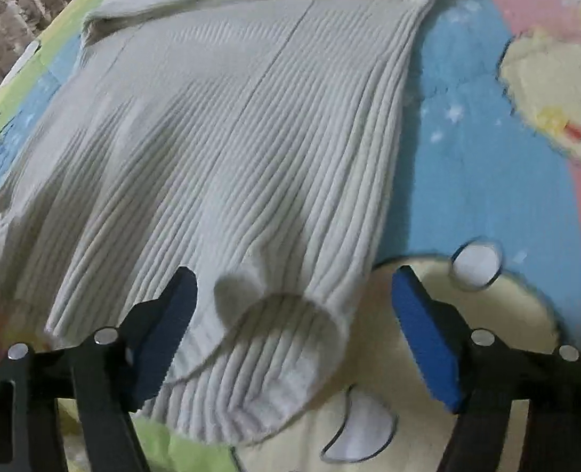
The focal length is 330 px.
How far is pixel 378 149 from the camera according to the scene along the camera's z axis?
0.152 m

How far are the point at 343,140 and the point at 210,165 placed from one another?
0.232ft

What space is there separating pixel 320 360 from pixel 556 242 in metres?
0.123

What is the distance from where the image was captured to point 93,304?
14.2 centimetres

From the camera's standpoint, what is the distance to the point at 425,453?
0.103 m

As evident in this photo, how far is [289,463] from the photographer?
113mm

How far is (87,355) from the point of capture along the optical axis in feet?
0.214

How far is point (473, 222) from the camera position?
13.7 cm

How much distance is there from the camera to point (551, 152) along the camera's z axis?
5.42 inches

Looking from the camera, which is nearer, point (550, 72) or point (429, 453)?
point (429, 453)

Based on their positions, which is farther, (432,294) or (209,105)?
(209,105)

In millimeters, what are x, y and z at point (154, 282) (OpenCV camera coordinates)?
(-64, 24, 148)

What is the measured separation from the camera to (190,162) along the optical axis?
0.568 feet

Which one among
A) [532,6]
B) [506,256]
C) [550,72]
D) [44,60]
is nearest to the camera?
[506,256]

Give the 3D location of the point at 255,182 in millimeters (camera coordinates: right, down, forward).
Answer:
(-17, -26, 158)

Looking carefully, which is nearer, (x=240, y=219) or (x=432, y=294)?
(x=432, y=294)

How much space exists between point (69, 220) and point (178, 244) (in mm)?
91

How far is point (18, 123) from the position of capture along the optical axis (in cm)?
29.2

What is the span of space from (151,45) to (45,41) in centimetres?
42.8

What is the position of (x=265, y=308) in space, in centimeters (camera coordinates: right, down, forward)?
(-1.1, 3.1, 14.0)

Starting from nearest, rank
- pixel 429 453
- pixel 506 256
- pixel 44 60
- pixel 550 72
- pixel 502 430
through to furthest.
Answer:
pixel 502 430 < pixel 429 453 < pixel 506 256 < pixel 550 72 < pixel 44 60

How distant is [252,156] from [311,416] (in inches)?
4.97

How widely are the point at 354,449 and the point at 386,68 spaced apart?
0.200 meters
